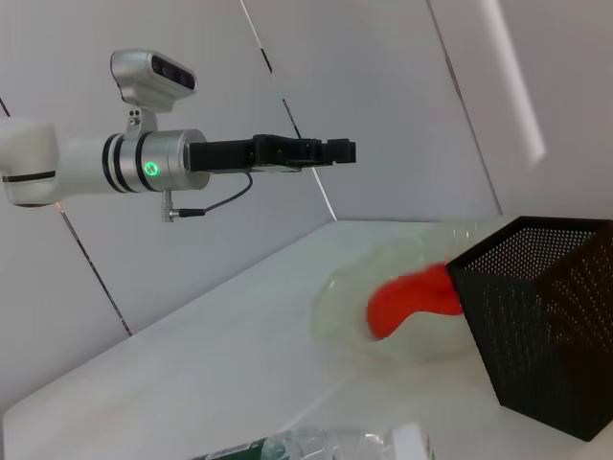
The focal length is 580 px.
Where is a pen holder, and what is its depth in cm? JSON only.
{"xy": [545, 335], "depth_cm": 32.6}
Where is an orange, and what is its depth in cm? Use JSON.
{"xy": [408, 299], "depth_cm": 52.2}
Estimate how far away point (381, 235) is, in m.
0.884
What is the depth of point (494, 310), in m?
0.352
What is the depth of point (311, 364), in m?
0.580
